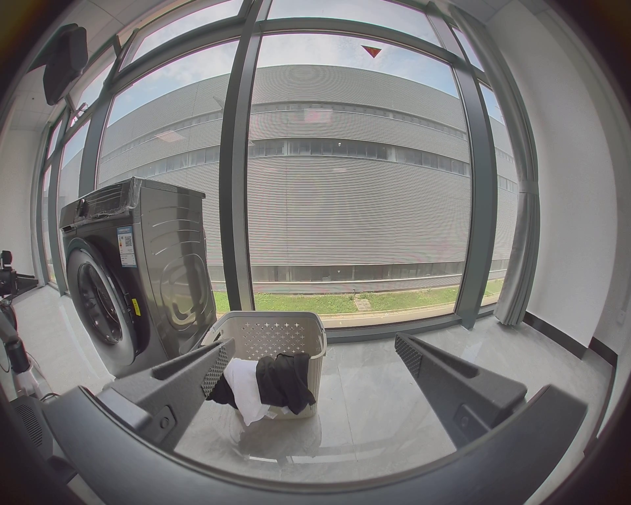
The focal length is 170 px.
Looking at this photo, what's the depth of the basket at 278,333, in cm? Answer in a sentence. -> From the lens, the basket at 278,333 is about 64.4 cm away.
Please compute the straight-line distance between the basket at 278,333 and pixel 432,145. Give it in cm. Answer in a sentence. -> The estimated distance from pixel 432,145 to the basket at 278,333 is 127.9 cm.
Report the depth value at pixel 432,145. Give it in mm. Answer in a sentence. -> The distance from the camera to pixel 432,145 is 777 mm.
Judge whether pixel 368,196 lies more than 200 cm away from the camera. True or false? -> false
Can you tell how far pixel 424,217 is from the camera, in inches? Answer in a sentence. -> Pixel 424,217 has a depth from the camera of 34.2 in.
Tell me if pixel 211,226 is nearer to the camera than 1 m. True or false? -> true
